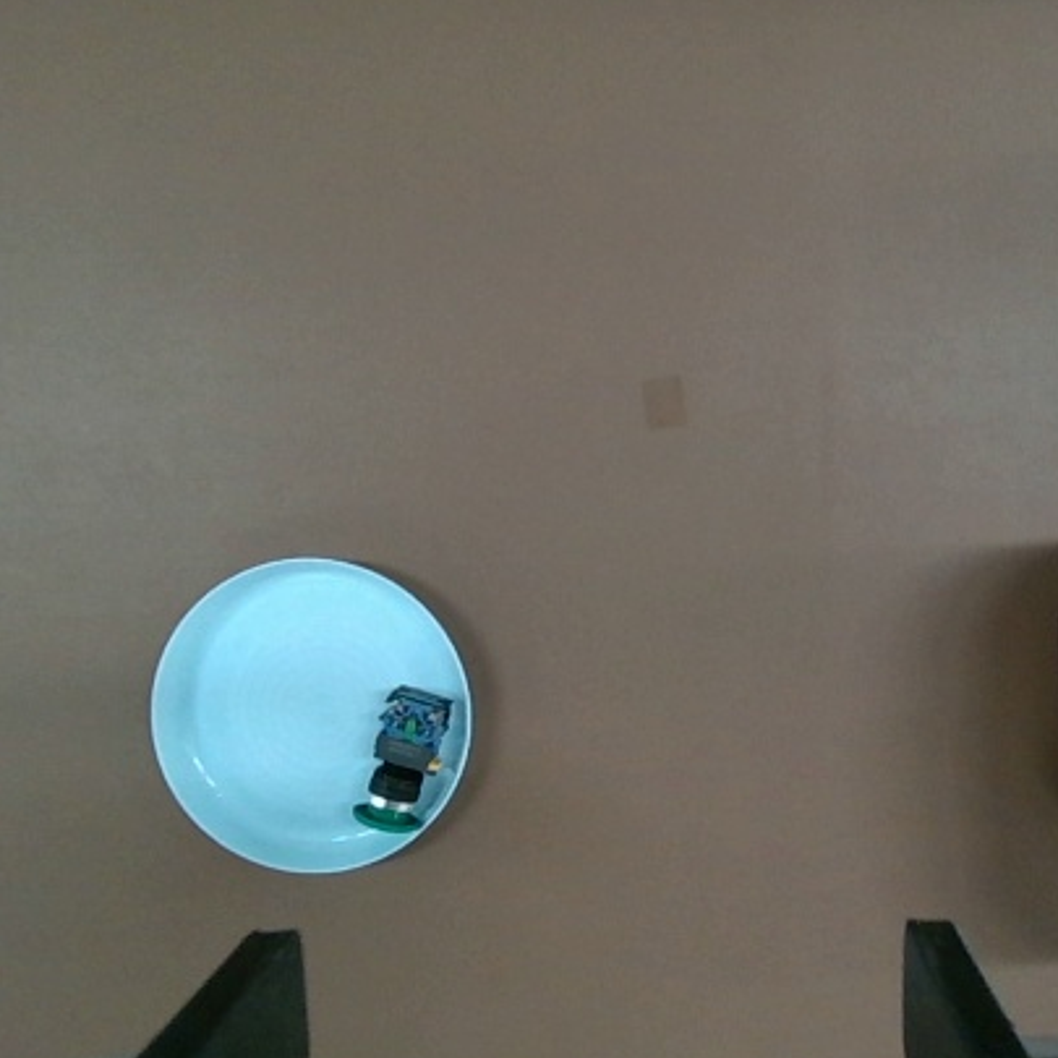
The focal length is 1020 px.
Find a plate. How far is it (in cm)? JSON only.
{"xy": [280, 667], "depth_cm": 59.7}
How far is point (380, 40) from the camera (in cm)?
57.8
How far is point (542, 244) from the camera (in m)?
0.586
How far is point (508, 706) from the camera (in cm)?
60.3
